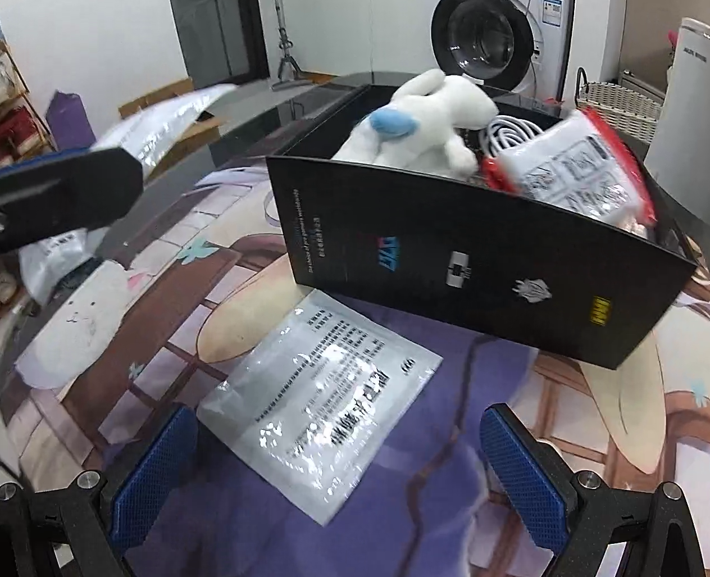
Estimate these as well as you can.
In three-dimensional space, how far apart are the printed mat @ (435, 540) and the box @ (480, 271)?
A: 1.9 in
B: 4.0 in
B: 4.0 in

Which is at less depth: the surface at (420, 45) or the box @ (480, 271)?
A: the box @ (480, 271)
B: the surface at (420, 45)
A: the box @ (480, 271)

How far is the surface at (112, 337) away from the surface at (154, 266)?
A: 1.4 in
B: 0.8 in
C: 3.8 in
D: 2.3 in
D: 2.3 in

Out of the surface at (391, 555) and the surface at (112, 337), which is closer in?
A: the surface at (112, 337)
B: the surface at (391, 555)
B: the surface at (391, 555)

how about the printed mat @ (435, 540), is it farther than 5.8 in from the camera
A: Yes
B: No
B: No

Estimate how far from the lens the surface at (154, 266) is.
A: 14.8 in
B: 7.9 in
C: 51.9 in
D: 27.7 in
B: 7.9 in

